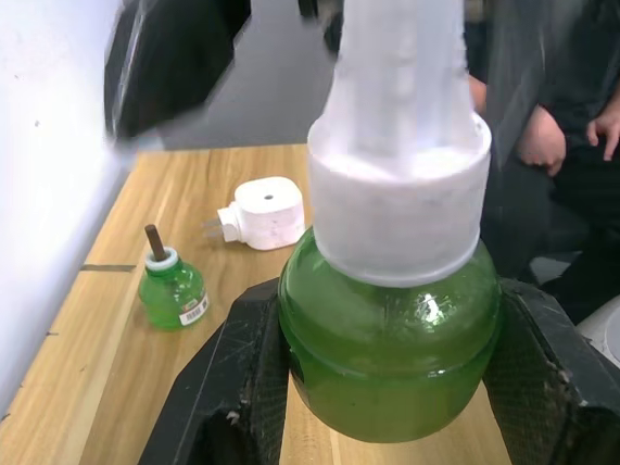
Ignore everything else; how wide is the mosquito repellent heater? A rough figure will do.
71 mm wide.
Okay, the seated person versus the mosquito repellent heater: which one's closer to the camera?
Looks like the mosquito repellent heater.
